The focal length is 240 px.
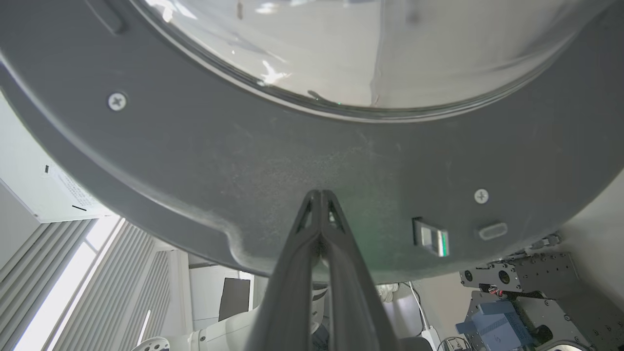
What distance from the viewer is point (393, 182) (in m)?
0.146

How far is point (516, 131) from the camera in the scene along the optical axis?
0.150 metres

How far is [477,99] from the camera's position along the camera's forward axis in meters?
0.154

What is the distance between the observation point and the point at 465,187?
147 millimetres

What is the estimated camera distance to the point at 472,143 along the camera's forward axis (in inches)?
5.88

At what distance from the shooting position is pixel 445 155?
0.489 ft

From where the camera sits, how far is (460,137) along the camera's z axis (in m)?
0.150

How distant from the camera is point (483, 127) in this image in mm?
151

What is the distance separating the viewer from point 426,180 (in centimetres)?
14.7
